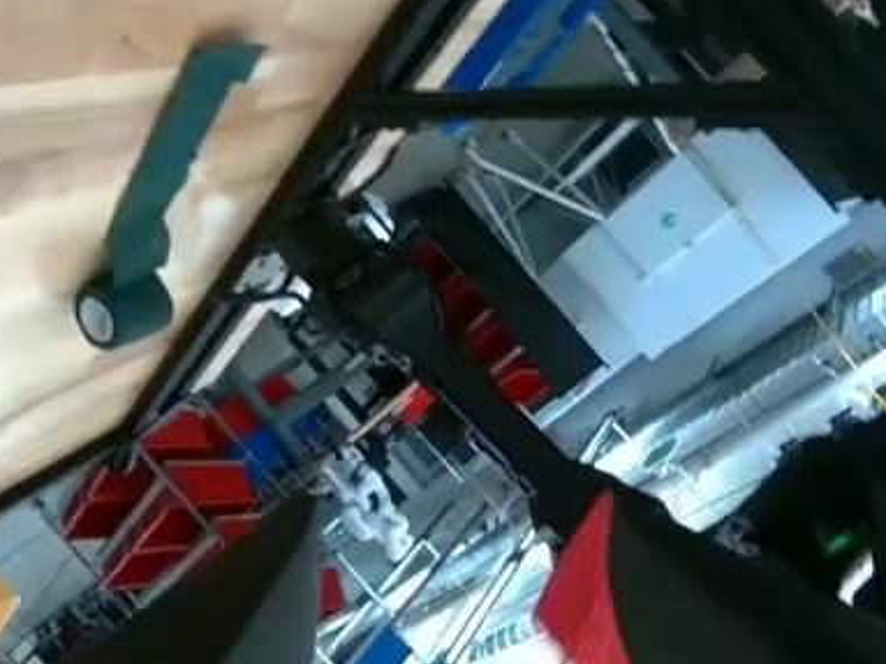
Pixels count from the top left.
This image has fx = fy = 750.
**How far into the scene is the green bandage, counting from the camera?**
0.470 m

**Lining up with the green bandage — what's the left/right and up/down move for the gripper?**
0.164 m left / 0.011 m up

